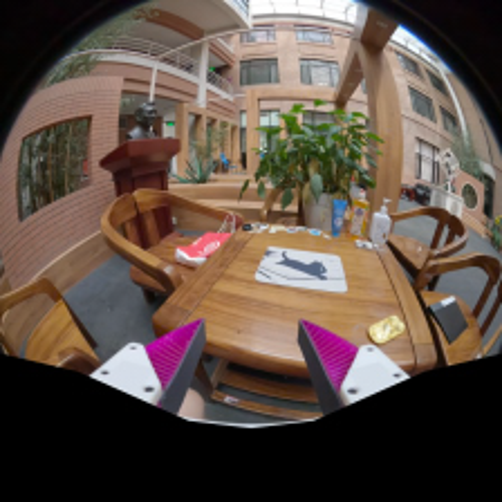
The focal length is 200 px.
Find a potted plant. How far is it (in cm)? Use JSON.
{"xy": [314, 157], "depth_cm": 106.2}
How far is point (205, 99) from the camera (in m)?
4.810
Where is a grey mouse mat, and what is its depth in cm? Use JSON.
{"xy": [299, 274], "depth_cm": 54.9}
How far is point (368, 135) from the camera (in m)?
0.911
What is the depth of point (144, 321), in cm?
104.4
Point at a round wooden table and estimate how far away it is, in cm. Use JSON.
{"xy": [258, 326], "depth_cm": 38.5}
